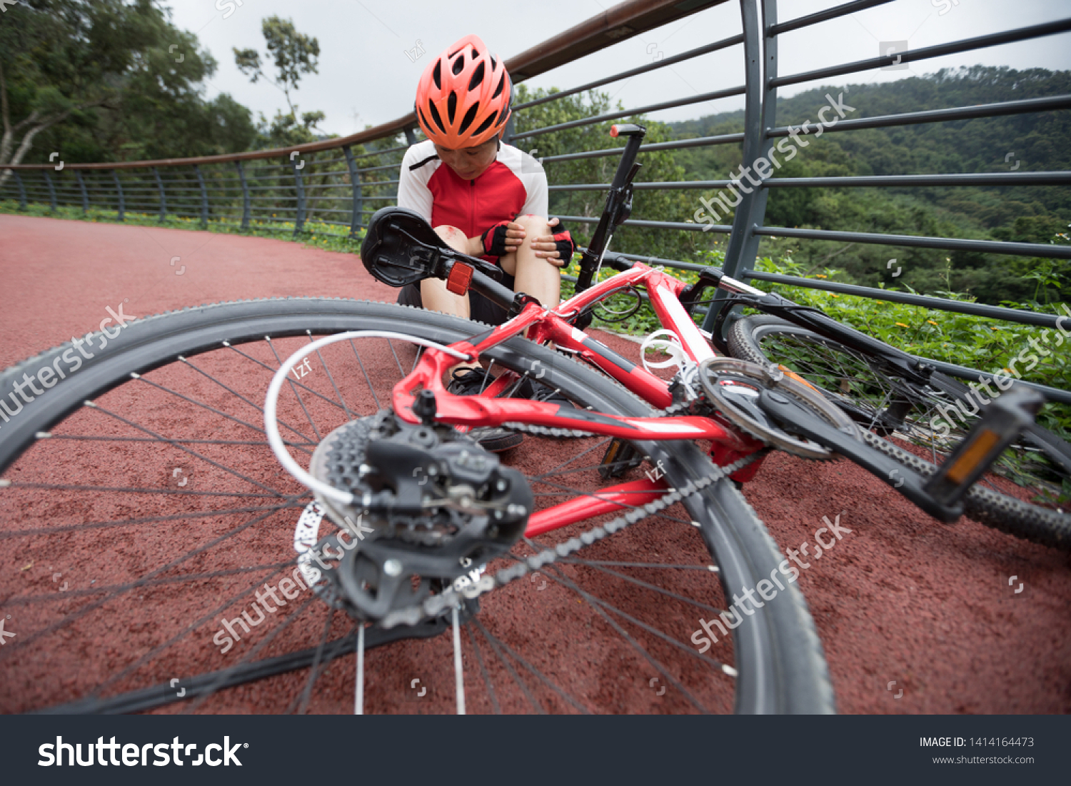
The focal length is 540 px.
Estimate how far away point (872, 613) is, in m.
0.721
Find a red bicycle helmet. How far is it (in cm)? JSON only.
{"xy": [464, 96], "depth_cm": 99.4}
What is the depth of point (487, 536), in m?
0.496
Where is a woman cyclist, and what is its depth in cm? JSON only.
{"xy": [479, 196], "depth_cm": 124.6}
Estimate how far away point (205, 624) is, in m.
0.654
